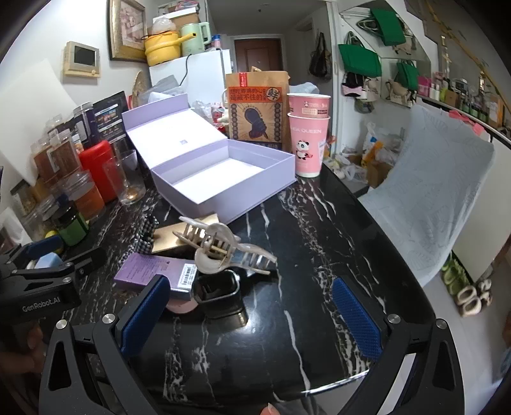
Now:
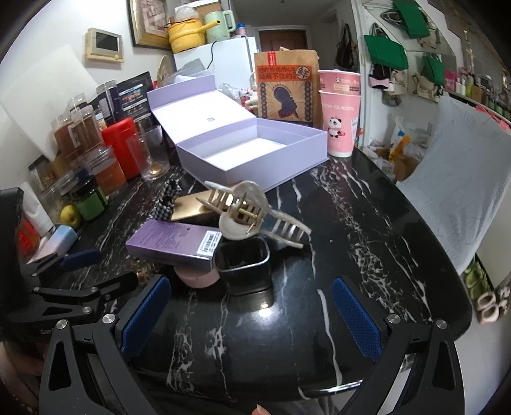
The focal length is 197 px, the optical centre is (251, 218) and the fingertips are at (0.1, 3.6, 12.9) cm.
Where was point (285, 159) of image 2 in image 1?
[254, 187]
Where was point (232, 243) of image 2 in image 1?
[207, 276]
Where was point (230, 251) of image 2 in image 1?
[205, 281]
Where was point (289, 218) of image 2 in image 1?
[256, 250]
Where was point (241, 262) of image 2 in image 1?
[216, 290]
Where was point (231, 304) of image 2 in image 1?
[210, 325]
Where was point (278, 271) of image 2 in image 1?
[248, 295]
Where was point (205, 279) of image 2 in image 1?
[186, 306]
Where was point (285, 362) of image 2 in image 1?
[259, 372]
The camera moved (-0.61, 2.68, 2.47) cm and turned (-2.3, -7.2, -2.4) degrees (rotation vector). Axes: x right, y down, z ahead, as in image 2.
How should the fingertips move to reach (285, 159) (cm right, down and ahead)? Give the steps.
Match in image 1: (254, 187)
Lens distortion: too large to triangulate
Estimated depth ≈ 28.9 cm
Right of the camera ≈ 5.2 cm
Down from the camera ≈ -9.0 cm
From the fingertips = (right, down, depth) - fingertips = (5.2, -9.0, 28.9) - (0.1, 3.6, 12.9) = (5.1, -12.6, 16.0) cm
If I closed now, would that point be between the fingertips? no
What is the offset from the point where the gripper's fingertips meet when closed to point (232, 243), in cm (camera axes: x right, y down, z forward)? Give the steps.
Match in image 1: (207, 276)
Lens distortion: too large to triangulate
Estimated depth ≈ 16.9 cm
Right of the camera = (x - centre x) · depth / focal length = (232 - 251) · 16.9 / 197 = -1.6 cm
Down from the camera = (y - centre y) · depth / focal length = (243 - 218) · 16.9 / 197 = 2.1 cm
From the fingertips = (right, down, depth) - fingertips = (-1.6, 2.1, 16.9) - (0.1, 3.6, 12.9) = (-1.7, -1.5, 4.0) cm
If I closed now, would that point be between the fingertips? no
